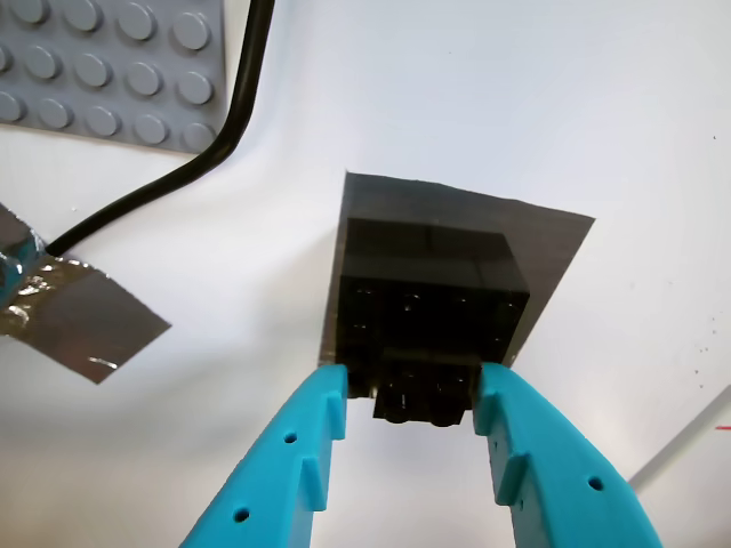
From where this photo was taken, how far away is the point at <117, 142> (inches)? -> 3.0
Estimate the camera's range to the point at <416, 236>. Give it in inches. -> 3.1
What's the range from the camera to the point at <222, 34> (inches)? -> 2.5
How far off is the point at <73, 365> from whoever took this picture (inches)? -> 4.4
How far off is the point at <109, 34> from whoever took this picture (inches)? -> 2.5
